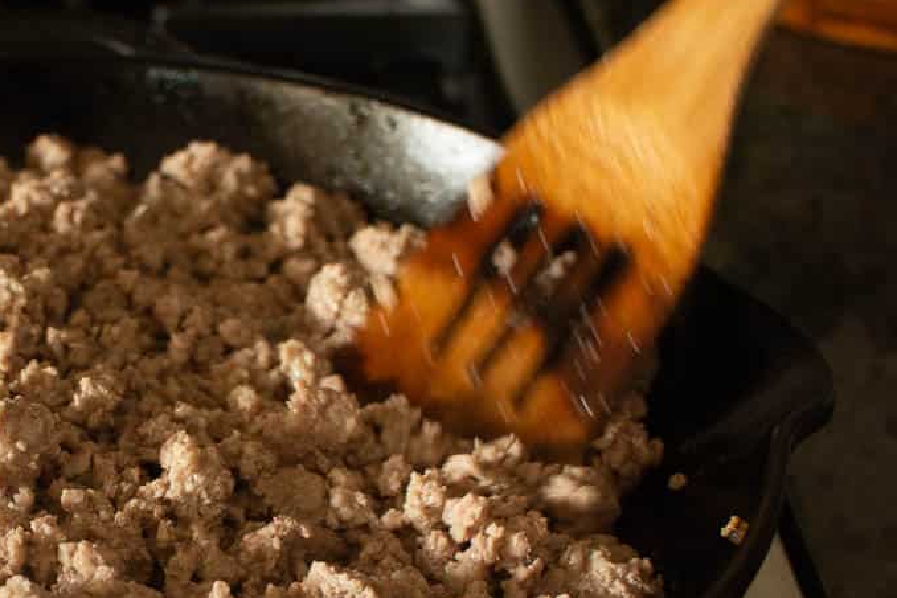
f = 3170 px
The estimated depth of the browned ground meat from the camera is 65.6 centimeters.
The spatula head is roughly 6.9 centimeters across.
